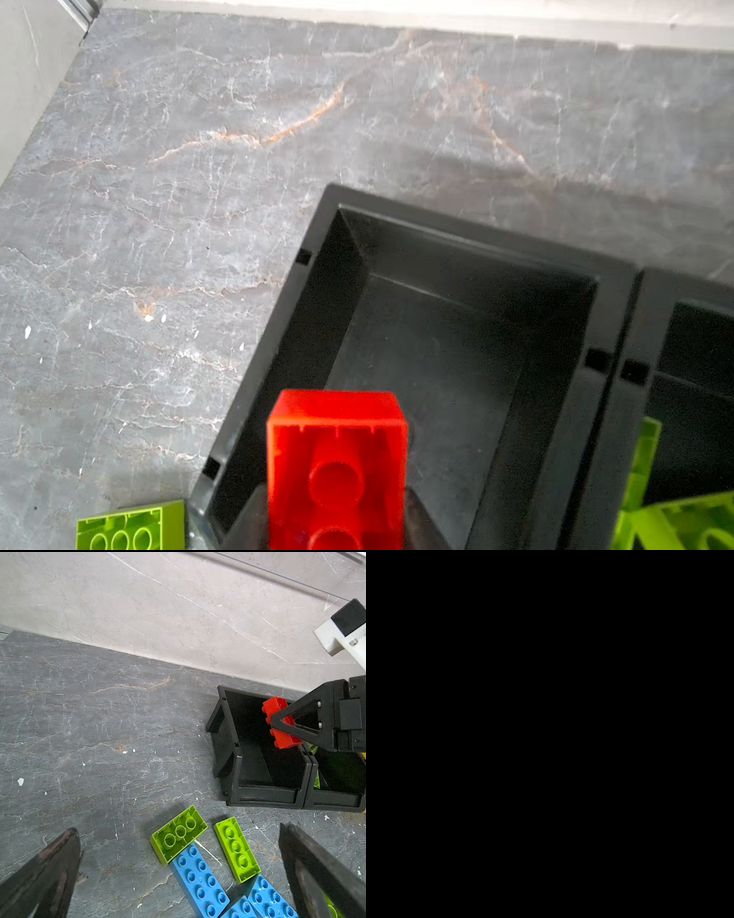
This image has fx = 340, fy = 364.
**Question:** For the fingertips to meet the empty-looking end black bin at [466, 232], what sideways, vertical and forward/back shift is required? Report lengths in inches. No need to be exact.
**Answer:** 2 to the right, 2 up, 3 forward

